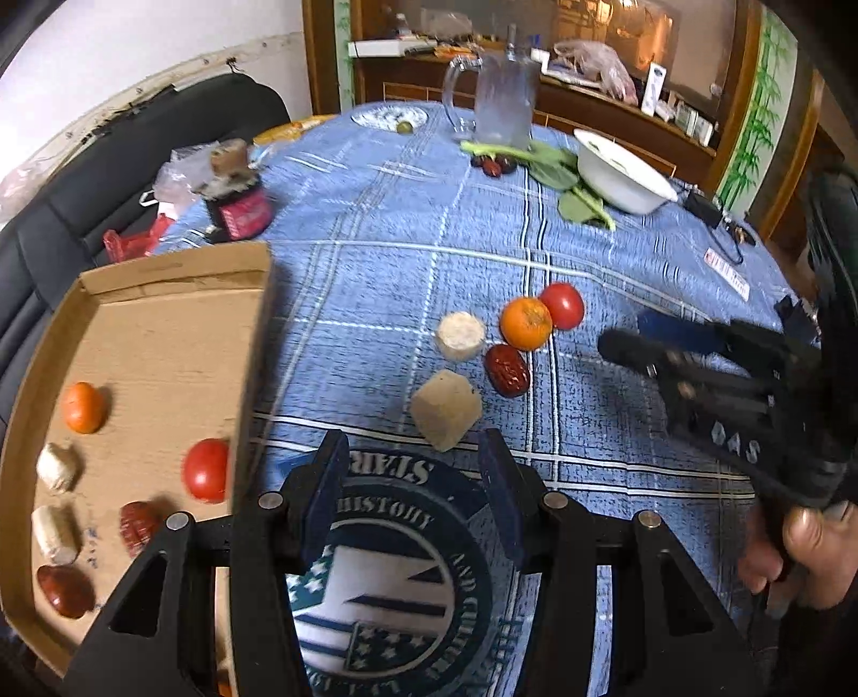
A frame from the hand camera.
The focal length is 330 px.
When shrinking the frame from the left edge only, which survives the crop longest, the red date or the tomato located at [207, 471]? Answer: the red date
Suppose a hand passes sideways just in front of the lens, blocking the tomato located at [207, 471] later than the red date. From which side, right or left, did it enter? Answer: right
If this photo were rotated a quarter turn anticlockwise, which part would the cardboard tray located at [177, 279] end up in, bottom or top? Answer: bottom
